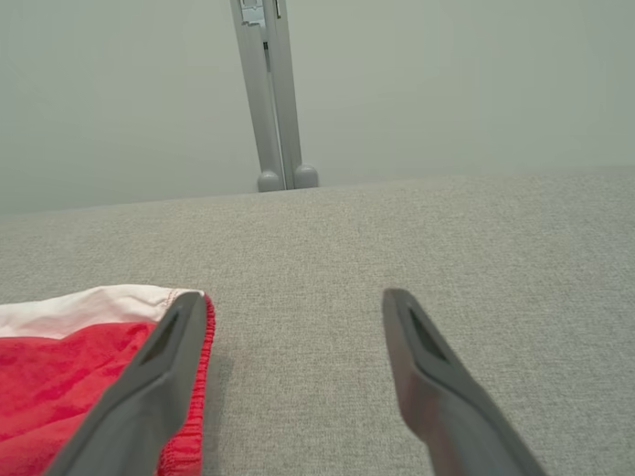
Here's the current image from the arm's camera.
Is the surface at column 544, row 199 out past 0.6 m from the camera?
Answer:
nope
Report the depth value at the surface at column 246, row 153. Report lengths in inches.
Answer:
28.2 in
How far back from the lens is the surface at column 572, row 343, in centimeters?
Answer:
24.4 cm
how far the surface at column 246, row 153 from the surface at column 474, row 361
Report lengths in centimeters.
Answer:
55.6 cm
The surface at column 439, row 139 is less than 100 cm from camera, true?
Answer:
yep
